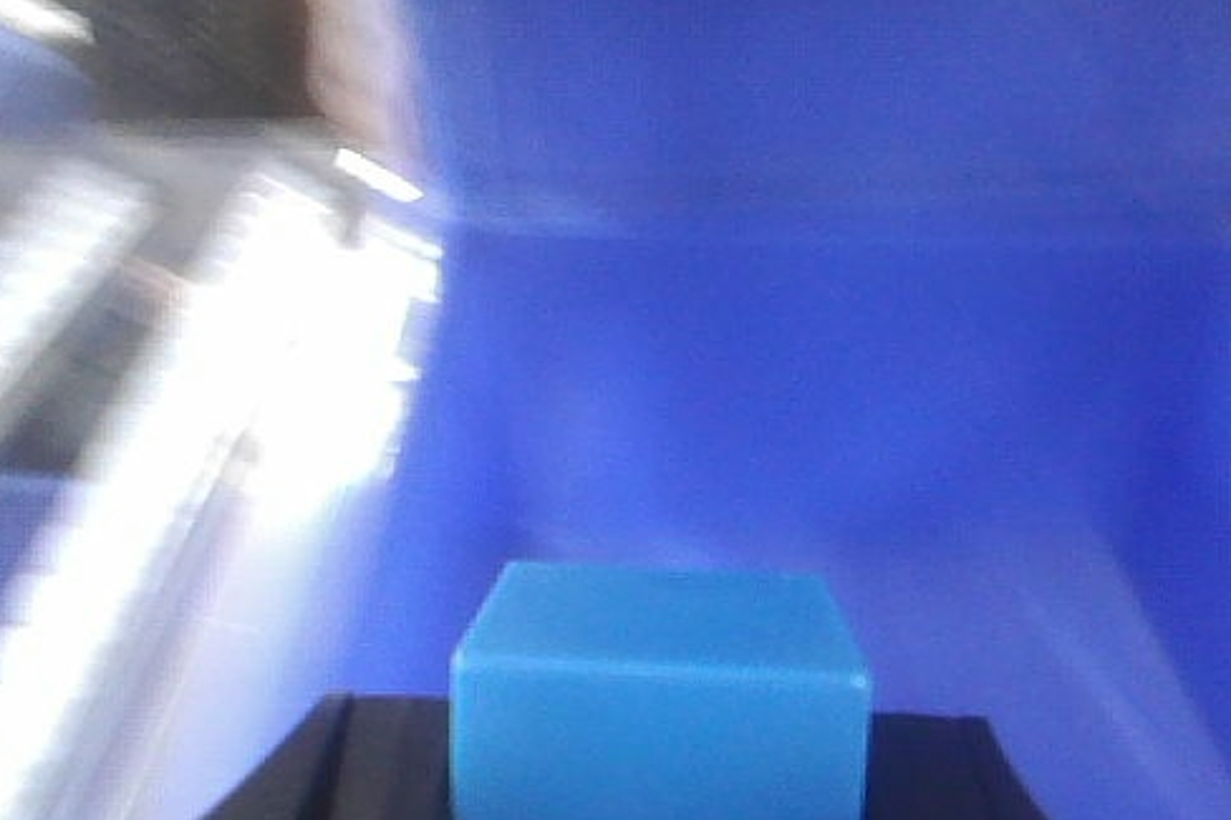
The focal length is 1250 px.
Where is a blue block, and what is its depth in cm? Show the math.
Location: (662, 727)
Endpoints: (455, 795), (858, 813)
Size in the image = sqrt((858 - 455)^2 + (813 - 795)^2) = 403 px
True size ≈ 3.3 cm
Depth = focal length * true size / size in the image = 1250 * 3.3 / 403 = 10.2 cm
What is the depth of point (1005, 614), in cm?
56.4
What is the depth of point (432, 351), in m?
0.466
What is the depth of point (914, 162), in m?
0.528
